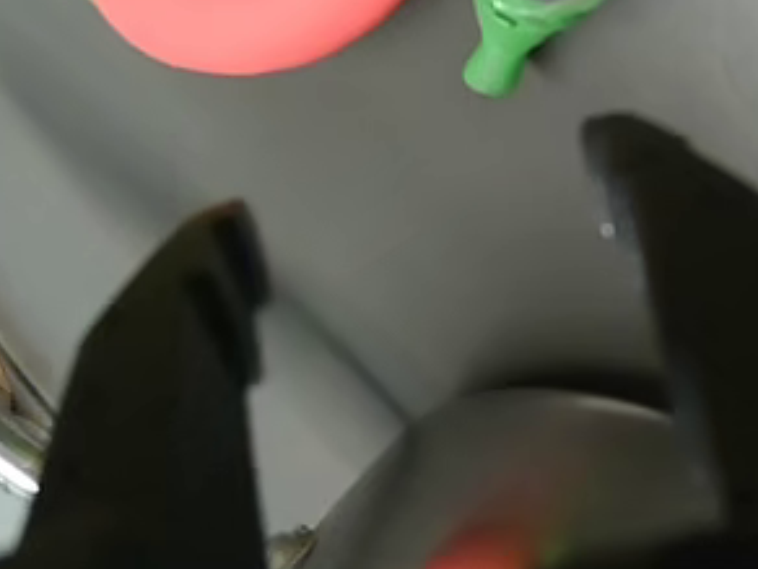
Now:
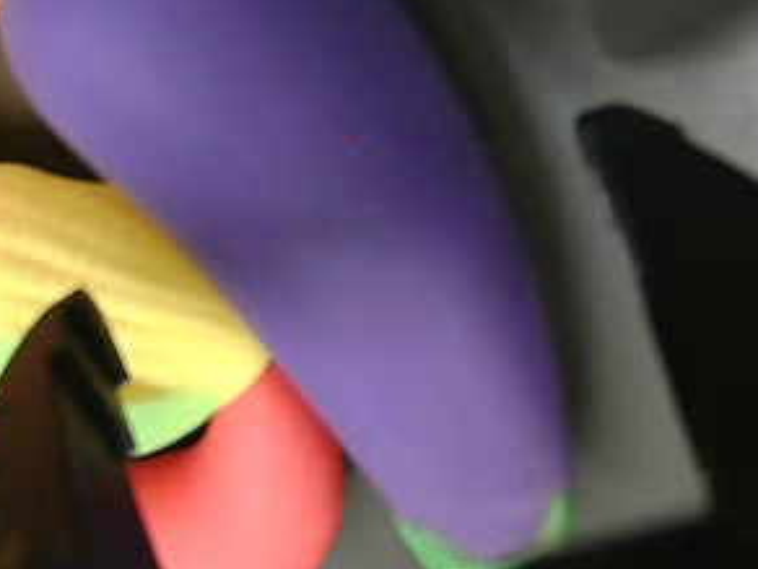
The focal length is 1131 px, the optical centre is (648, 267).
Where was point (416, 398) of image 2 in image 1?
out of view
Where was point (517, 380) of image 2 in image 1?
out of view
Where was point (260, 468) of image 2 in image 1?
out of view
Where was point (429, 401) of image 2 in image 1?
out of view
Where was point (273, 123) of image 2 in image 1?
out of view
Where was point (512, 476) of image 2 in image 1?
out of view
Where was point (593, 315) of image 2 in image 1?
out of view
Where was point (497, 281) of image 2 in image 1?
out of view
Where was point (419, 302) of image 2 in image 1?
out of view
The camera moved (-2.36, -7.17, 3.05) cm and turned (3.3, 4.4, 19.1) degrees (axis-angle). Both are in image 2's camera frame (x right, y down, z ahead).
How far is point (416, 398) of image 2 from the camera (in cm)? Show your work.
In image 1: out of view, so can't triangulate
Depth ≈ 14.0 cm
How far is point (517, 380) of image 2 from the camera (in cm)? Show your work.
In image 1: out of view, so can't triangulate
Depth ≈ 14.6 cm
